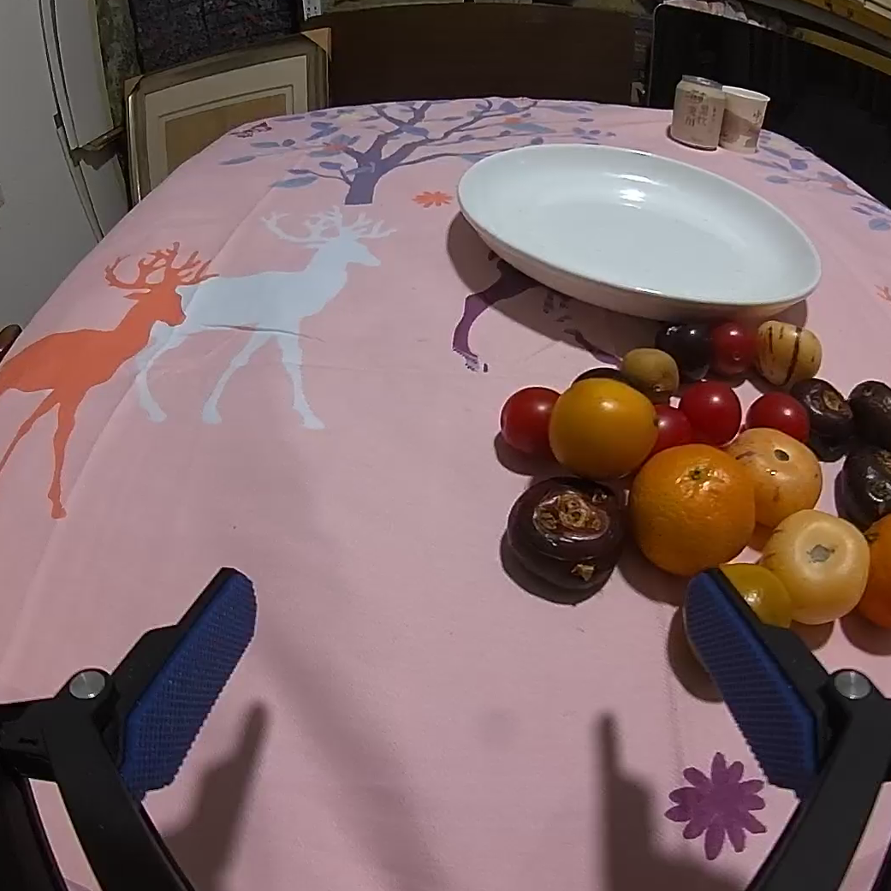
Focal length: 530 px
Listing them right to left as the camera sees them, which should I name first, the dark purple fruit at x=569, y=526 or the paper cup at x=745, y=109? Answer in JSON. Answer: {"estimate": "the paper cup"}
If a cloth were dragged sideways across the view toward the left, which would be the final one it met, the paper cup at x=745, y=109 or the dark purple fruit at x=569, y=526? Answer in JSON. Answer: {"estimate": "the dark purple fruit"}
